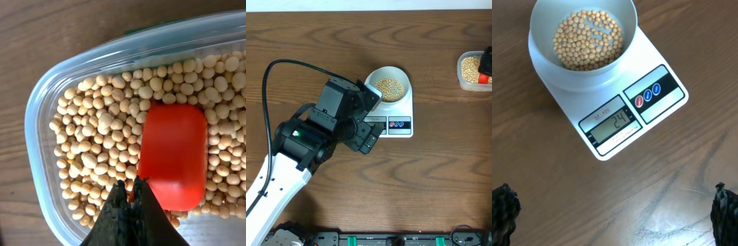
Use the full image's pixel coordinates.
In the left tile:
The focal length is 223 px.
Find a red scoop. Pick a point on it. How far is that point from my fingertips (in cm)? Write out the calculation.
Where the fingertips would meet: pixel (122, 203), depth ≈ 9.5 cm
Red scoop: pixel (173, 154), depth ≈ 10.6 cm
Ahead = object depth - fingertip depth = 10.6 - 9.5 = 1.1 cm
Right of the fingertips ≈ 2.4 cm
Down from the fingertips ≈ -1.9 cm
Total distance = √(ahead² + right² + down²) = √(1.1² + 2.4² + (-1.9)²) = 3.3 cm
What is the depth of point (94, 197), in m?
0.133
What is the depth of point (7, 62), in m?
0.210
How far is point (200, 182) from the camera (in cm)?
10.6
